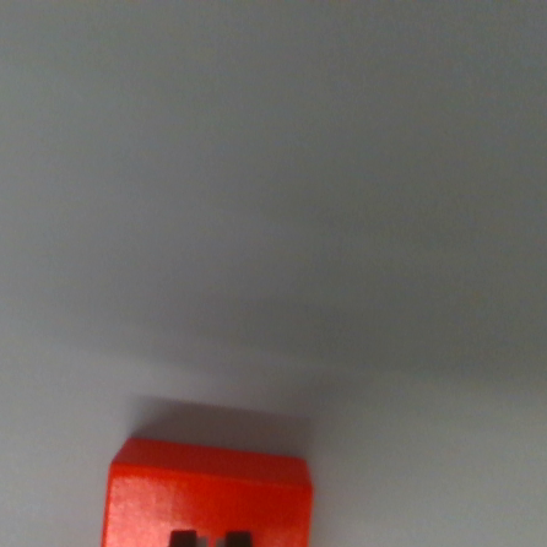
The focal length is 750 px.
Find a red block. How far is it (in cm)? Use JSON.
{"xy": [166, 487], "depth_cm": 16.1}
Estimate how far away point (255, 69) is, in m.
0.17
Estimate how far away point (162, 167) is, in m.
0.18
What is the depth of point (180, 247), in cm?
17.7
